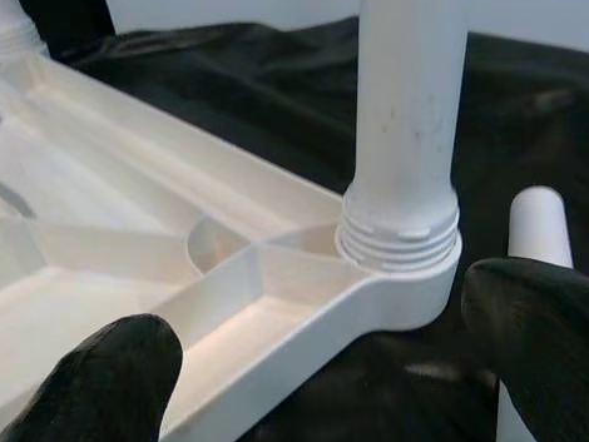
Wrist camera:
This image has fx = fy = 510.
what's the real distance the spot at pixel column 349, row 291 to the spot at pixel column 382, row 426
Roughly is fine.
Answer: 2 inches
distance camera the spot at pixel column 349, row 291
Roughly is fine.
Answer: 7 inches
Work out how far the spot at pixel column 138, row 317 is from the camera's viewpoint. Roughly is fine.
Answer: 4 inches
Can you tell how far the spot at pixel column 382, row 426 is from the camera? Roughly is fine.
Answer: 7 inches
